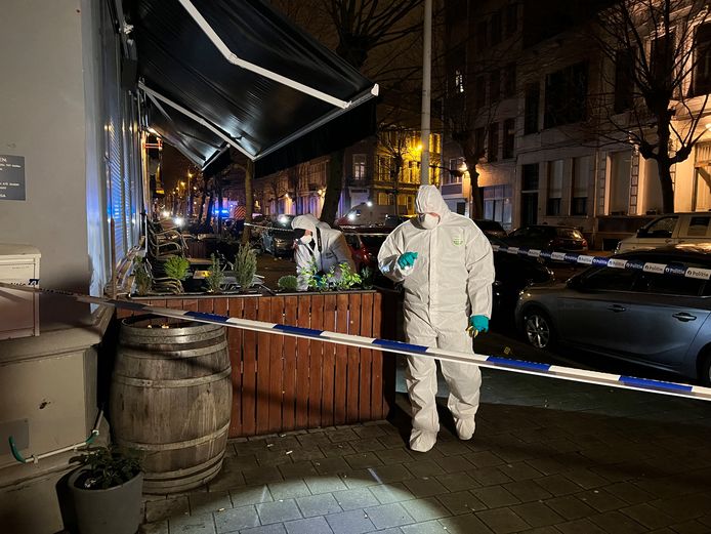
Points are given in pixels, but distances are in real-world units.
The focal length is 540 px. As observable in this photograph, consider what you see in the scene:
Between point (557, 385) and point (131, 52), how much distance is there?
635cm

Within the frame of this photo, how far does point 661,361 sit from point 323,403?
3.86m

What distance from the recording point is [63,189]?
3.15 metres

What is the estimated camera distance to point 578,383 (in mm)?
5918

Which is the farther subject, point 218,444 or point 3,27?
point 218,444

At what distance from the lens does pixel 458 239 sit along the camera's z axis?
13.9 ft

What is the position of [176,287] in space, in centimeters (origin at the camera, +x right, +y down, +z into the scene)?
(-146, 17, 444)

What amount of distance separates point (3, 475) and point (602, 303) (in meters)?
6.12

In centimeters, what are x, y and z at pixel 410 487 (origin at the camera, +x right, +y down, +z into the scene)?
(37, 148, 367)

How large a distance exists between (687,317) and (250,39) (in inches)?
198

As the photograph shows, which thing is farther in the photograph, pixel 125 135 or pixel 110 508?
pixel 125 135

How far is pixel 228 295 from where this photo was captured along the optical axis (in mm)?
4160

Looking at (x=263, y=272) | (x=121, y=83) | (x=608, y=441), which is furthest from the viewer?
(x=263, y=272)

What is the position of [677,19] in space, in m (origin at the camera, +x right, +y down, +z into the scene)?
(10.79, -8.27, 18.22)

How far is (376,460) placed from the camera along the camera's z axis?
13.2 feet

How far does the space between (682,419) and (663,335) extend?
3.75 ft

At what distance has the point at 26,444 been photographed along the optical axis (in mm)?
3045

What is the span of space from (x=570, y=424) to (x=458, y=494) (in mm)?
1726

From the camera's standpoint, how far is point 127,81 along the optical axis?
6.23m

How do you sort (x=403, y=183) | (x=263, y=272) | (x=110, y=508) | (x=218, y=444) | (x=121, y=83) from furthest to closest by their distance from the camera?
(x=403, y=183), (x=263, y=272), (x=121, y=83), (x=218, y=444), (x=110, y=508)

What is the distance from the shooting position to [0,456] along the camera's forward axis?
9.69 ft

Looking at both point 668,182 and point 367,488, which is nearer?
point 367,488

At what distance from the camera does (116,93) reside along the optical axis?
18.7 ft
